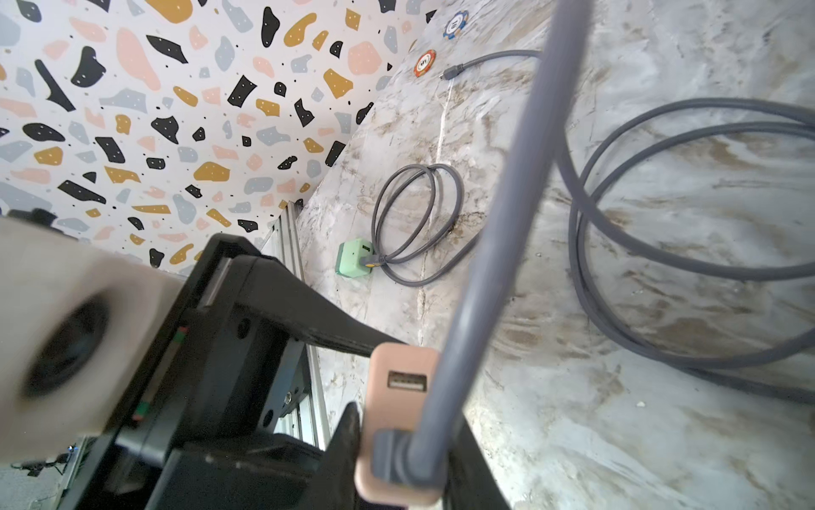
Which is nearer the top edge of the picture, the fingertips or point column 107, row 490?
the fingertips

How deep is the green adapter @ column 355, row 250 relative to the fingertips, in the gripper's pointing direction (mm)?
255 mm

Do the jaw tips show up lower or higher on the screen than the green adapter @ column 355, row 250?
lower

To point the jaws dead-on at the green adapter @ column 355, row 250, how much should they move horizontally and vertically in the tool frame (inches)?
left 2.4 in; down 2.6 in

